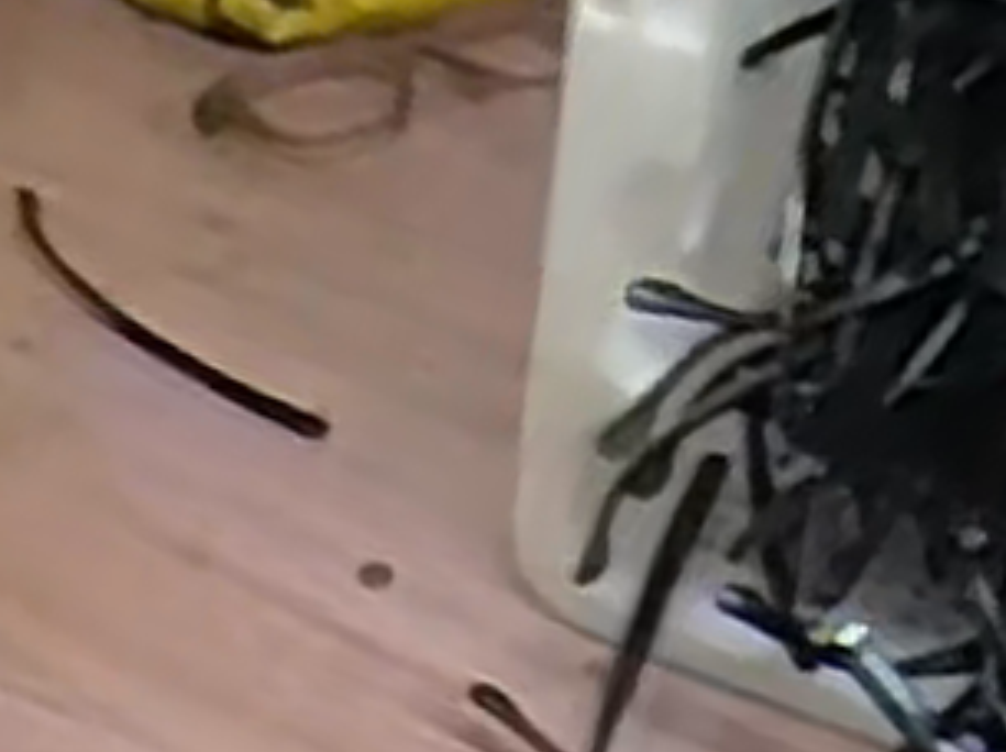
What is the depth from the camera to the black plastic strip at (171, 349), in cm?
69.8
